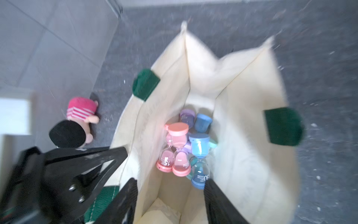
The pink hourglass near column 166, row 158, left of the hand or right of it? Pretty sure it's left.
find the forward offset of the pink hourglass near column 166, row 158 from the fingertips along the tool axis Around 5.7 inches forward.
